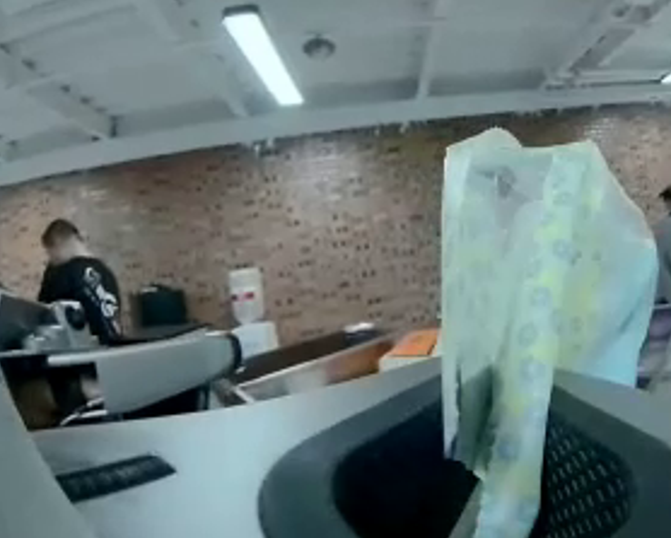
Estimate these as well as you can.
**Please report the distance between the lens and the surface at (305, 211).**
Approx. 406.3 centimetres

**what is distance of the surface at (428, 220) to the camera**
Approx. 385.2 centimetres

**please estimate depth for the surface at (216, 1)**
Approx. 247.7 centimetres

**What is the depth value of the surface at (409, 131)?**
Approx. 391.6 centimetres

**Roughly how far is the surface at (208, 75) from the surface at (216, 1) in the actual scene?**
Approx. 78.2 centimetres

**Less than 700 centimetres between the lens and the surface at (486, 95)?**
Yep

